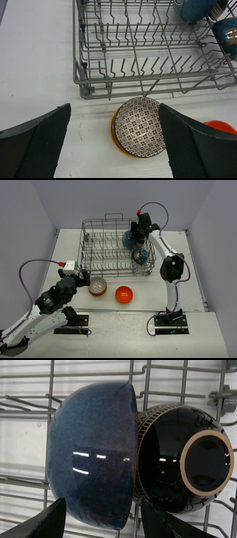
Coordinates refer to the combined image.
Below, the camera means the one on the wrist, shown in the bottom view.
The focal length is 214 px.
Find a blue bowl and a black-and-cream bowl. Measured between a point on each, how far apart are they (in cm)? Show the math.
Blue bowl: pixel (93, 454), depth ≈ 14.5 cm
Black-and-cream bowl: pixel (182, 459), depth ≈ 16.6 cm
Offset across the image ≈ 6.9 cm
Depth offset = 16.6 - 14.5 = 2.1 cm
Total distance = √(offset across the image² + depth offset²) = √(6.9² + 2.1²) = 7.2 cm
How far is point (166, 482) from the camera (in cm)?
17.6
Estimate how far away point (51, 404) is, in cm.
30.4
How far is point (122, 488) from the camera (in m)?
0.14
